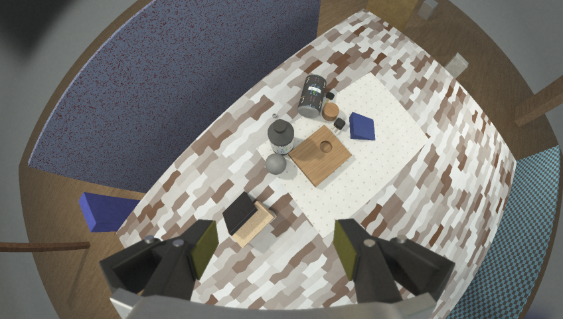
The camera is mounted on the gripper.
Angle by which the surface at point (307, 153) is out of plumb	90°
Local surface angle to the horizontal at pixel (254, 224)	0°
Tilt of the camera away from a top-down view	14°
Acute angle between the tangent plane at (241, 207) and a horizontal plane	53°
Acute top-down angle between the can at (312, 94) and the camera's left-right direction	75°
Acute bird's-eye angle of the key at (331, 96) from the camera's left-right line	59°
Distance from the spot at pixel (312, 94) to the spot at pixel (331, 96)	0.099 metres
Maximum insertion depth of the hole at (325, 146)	0.017 metres
